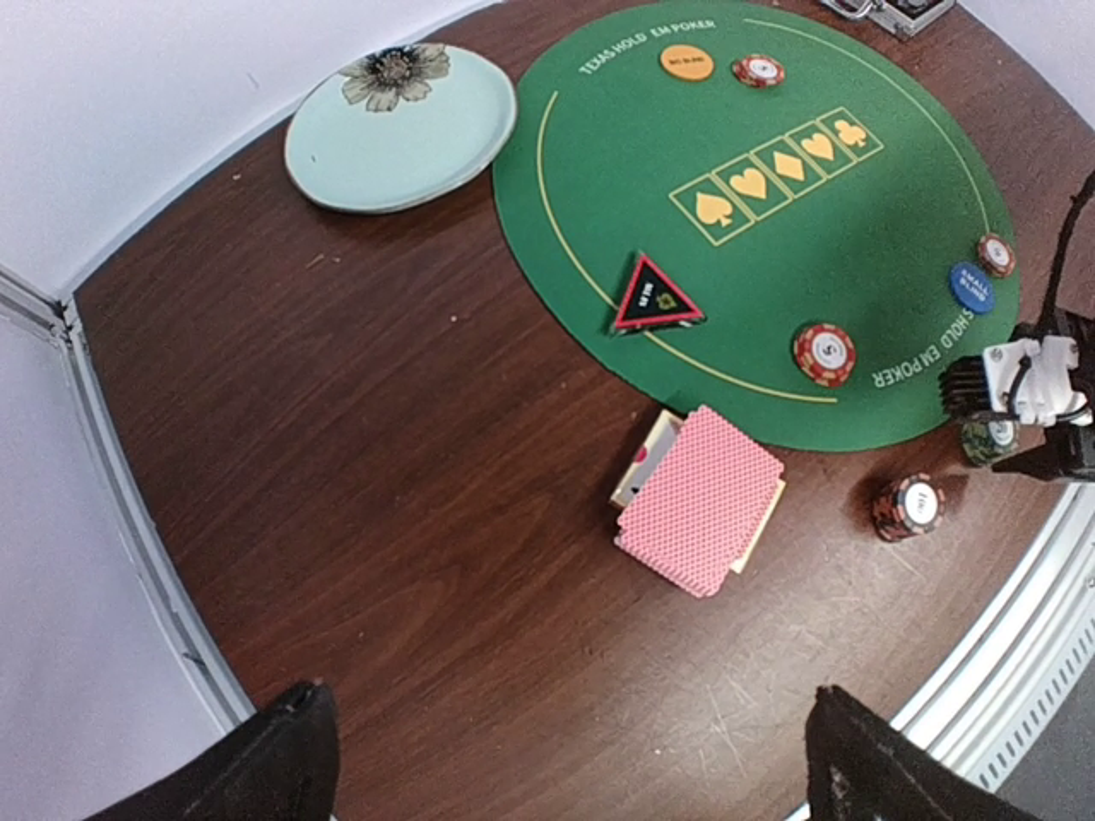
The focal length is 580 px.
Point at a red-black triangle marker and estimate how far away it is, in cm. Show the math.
Location: (652, 307)
Opposite edges: (627, 292), (704, 320)
Apparent size = sqrt((704 - 627)^2 + (320 - 292)^2) = 82 px
Physical size ≈ 5.6 cm
Depth = focal length * physical size / apparent size = 580 * 5.6 / 82 = 39.6 cm
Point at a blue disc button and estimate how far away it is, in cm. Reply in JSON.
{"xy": [970, 286], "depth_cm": 39.2}
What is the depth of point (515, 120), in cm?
43.3
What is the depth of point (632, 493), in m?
0.340
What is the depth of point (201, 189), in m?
0.429
